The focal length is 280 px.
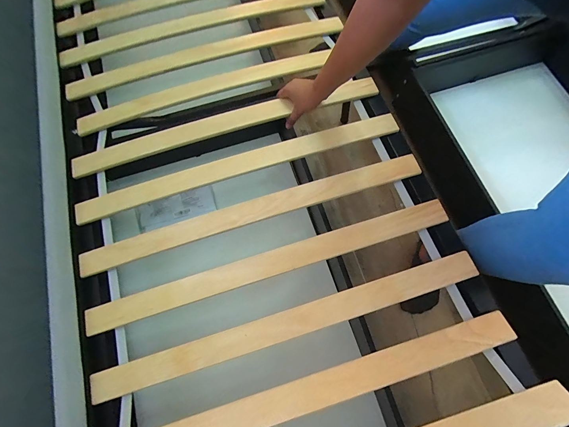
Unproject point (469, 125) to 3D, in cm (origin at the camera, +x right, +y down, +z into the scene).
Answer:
(63.4, -30.2, 94.5)

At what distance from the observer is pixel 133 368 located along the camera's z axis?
1.612ft

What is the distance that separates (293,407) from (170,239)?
371mm

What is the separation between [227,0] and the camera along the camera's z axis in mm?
925

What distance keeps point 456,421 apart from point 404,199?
384 mm

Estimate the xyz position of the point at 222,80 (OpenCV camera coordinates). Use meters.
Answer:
(-0.152, -0.326, 0.676)

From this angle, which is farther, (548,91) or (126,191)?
(548,91)

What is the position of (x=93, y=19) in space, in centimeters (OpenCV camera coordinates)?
(-50.1, -50.9, 72.8)

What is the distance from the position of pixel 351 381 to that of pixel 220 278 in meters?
0.29

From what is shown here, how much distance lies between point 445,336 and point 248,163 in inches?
19.84

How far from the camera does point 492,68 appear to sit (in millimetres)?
905

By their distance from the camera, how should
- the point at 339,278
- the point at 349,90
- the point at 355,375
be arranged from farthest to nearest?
the point at 339,278
the point at 349,90
the point at 355,375

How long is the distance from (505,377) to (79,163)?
35.57 inches

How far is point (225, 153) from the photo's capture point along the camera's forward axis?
0.90 m

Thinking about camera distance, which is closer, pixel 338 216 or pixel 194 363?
pixel 194 363

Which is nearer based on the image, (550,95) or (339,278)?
(339,278)

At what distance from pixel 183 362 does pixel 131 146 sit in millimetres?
463

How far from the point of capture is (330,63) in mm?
525

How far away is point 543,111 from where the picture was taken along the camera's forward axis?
901mm

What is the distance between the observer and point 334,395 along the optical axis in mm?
449

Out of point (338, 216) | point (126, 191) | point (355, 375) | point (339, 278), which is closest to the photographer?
point (355, 375)

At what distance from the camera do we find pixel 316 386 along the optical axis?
0.46 metres

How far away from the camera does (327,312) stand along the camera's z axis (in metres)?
0.51
